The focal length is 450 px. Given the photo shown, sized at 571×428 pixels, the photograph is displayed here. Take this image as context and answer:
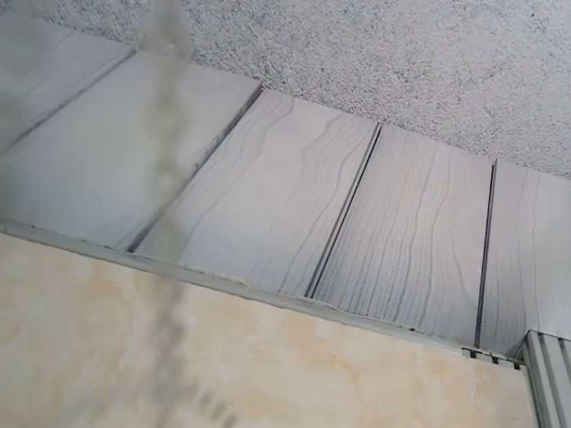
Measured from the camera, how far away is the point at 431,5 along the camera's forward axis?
0.400m

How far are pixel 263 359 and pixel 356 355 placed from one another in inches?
3.83

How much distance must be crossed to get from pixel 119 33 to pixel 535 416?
1.872 feet

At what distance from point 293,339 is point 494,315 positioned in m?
0.250

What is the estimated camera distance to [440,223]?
0.488m

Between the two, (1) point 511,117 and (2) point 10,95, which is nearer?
(1) point 511,117

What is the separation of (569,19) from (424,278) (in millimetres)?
296

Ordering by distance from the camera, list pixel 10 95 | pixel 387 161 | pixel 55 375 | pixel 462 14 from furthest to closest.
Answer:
1. pixel 10 95
2. pixel 387 161
3. pixel 55 375
4. pixel 462 14

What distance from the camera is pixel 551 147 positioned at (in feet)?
1.417

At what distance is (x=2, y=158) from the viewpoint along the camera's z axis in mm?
565

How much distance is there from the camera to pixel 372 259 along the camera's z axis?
20.53 inches

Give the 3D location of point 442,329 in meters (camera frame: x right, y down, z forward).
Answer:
(0.200, 0.138, 0.542)

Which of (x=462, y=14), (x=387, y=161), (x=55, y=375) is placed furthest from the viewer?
(x=387, y=161)

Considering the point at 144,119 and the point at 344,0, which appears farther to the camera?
the point at 144,119

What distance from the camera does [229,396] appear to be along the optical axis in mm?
431

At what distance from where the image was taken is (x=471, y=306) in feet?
1.714

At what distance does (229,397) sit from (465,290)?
0.286 metres

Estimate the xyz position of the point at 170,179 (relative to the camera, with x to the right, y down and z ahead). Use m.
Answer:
(-0.117, -0.033, 0.535)

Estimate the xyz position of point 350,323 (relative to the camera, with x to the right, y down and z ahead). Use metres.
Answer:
(0.079, 0.120, 0.522)

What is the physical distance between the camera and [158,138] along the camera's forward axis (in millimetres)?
522

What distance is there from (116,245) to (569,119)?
517 mm

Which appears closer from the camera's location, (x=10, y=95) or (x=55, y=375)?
(x=55, y=375)

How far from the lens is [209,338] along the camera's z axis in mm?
477
